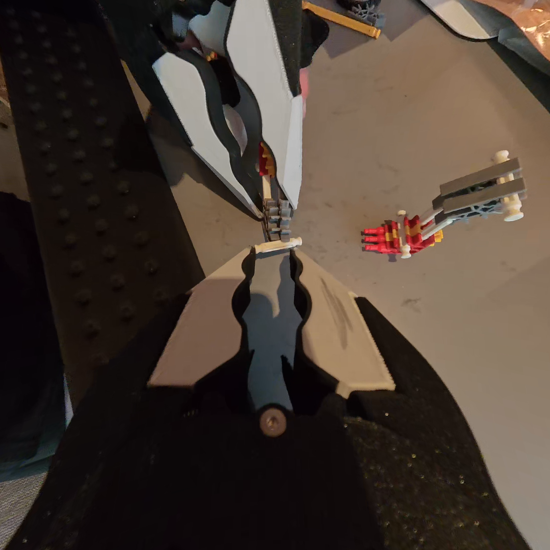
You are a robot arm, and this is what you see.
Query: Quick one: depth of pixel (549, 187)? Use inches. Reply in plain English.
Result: Measured from the camera, pixel (549, 187) is 7 in away.
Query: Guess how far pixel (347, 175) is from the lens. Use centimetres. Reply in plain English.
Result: The distance between the lens and pixel (347, 175) is 19 cm.
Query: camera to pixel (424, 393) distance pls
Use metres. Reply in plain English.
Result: The distance from the camera to pixel (424, 393) is 0.06 m.
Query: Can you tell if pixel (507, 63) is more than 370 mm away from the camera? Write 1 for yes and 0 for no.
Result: 0
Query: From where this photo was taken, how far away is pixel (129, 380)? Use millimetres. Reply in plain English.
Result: The camera sees pixel (129, 380) at a depth of 64 mm.
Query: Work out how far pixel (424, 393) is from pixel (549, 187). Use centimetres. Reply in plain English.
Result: The real-world distance between pixel (424, 393) and pixel (549, 187) is approximately 23 cm.
